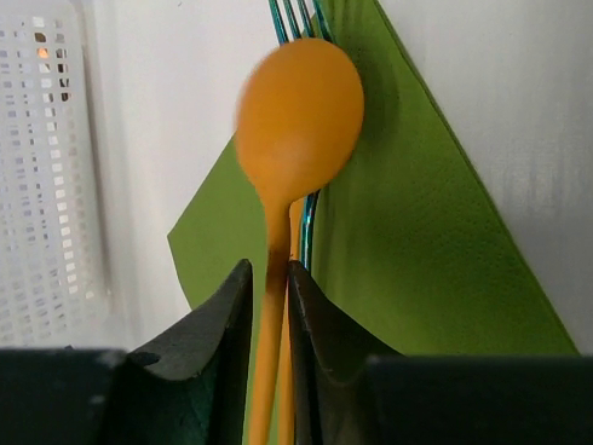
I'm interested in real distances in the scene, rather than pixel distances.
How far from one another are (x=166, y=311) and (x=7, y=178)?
149 millimetres

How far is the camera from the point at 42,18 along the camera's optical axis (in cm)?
32.8

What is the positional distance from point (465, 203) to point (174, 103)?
0.178m

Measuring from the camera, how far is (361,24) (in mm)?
139

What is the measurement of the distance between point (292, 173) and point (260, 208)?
0.075 m

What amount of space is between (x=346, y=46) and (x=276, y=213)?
0.056 metres

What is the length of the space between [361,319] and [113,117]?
0.258 m

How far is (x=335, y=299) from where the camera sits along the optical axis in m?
0.171

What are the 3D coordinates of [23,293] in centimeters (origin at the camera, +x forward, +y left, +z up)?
(35.5, 21.1, -5.5)

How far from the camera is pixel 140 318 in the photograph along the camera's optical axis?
370mm

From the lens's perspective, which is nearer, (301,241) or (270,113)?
(270,113)

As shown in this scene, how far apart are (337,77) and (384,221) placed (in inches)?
1.82

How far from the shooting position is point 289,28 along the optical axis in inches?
6.47

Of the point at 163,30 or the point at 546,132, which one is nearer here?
the point at 546,132

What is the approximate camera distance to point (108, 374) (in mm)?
33

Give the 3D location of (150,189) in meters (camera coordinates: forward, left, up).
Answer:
(0.302, 0.094, 0.022)

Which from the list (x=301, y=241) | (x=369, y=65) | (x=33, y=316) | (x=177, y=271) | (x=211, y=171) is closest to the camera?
(x=369, y=65)

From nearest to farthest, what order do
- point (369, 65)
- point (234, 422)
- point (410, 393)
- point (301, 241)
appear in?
point (410, 393) < point (234, 422) < point (369, 65) < point (301, 241)

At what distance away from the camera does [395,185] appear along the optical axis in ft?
0.459

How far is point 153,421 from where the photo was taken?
4.5cm

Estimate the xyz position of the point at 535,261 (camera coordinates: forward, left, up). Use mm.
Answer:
(112, -55, -9)

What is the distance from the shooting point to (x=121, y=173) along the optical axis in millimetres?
343

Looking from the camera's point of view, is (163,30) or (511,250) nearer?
(511,250)
